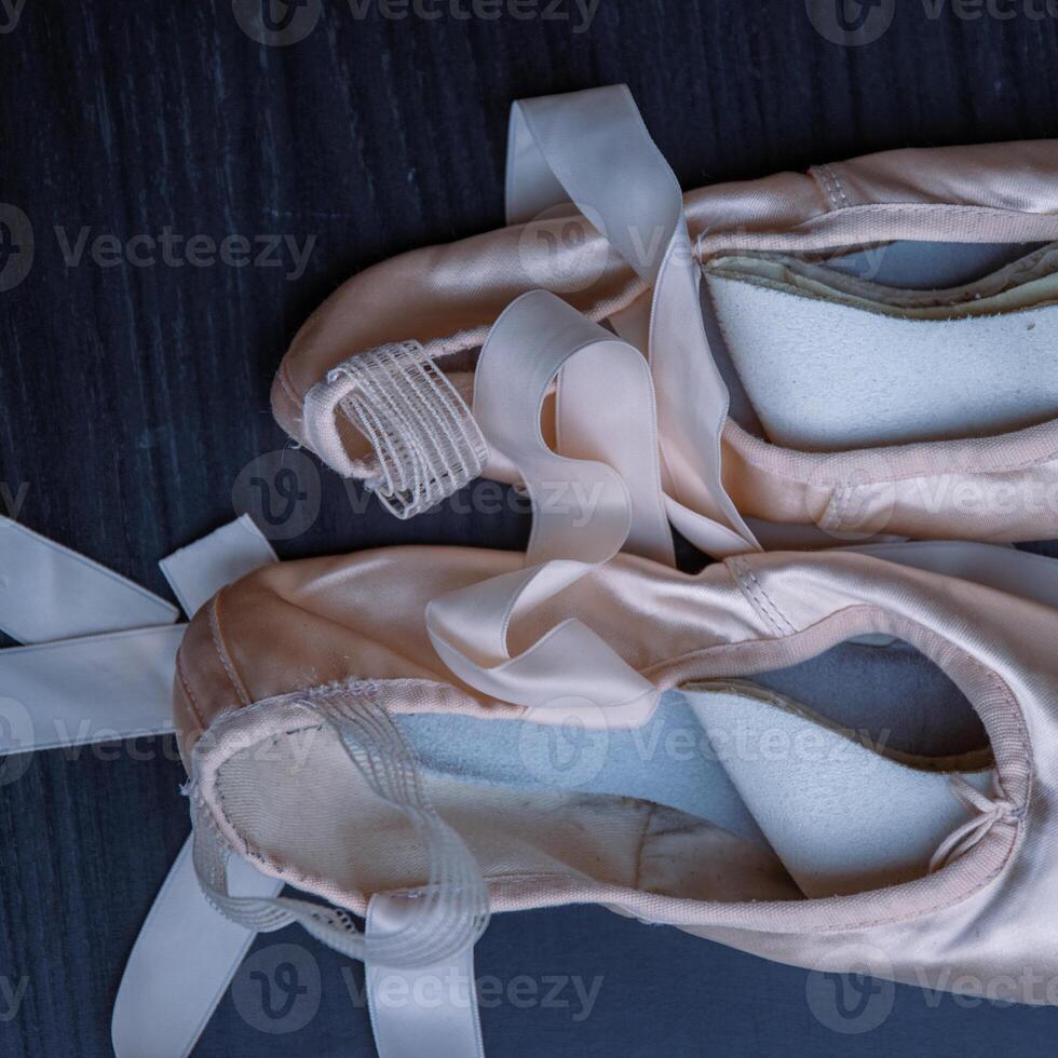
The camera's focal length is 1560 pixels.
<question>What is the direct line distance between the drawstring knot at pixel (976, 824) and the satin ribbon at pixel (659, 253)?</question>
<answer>Measured point to point, the drawstring knot at pixel (976, 824) and the satin ribbon at pixel (659, 253) are 125 mm apart.</answer>
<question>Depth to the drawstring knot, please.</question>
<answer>The camera is separated from the drawstring knot by 297 mm.</answer>
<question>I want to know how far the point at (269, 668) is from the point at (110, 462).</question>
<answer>The estimated distance from the point at (110, 462) to the point at (269, 668) is 73 mm.</answer>
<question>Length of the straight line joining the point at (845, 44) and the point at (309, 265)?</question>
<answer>The direct distance between the point at (845, 44) and the point at (309, 265) works out to 126 mm.</answer>
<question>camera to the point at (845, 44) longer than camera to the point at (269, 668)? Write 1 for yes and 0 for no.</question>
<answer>1</answer>
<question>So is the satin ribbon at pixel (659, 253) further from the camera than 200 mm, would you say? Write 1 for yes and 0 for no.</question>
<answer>1</answer>
